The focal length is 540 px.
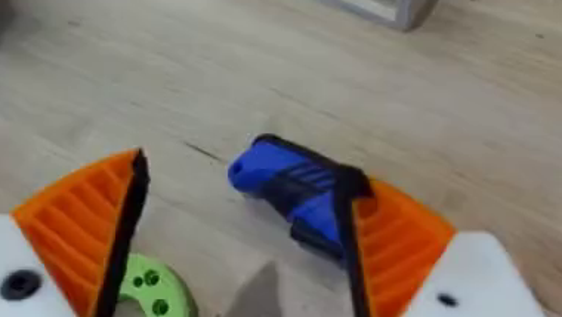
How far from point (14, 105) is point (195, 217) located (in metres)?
0.186

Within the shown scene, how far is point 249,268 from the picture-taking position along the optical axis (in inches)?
13.59

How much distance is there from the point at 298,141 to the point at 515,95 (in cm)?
14.7

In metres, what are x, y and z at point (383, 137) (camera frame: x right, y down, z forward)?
(0.068, -0.015, 0.374)

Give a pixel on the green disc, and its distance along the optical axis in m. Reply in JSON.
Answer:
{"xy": [151, 302], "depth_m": 0.322}

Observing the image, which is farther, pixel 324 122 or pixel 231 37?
pixel 231 37

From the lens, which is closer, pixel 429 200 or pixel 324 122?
pixel 429 200

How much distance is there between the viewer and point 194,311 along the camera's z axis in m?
0.334

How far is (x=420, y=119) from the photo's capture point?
0.376 m

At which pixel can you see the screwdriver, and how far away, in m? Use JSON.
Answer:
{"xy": [284, 175], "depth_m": 0.289}

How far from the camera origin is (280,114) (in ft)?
1.276

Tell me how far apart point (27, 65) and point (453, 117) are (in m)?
0.335

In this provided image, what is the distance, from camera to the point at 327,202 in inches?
10.85

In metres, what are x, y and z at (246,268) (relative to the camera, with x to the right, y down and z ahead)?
(-0.023, 0.070, 0.345)

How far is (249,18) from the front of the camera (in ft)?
1.404

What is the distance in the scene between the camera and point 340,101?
388 mm

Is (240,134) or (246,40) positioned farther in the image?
(246,40)

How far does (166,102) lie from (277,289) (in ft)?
0.534

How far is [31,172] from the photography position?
39.0 centimetres
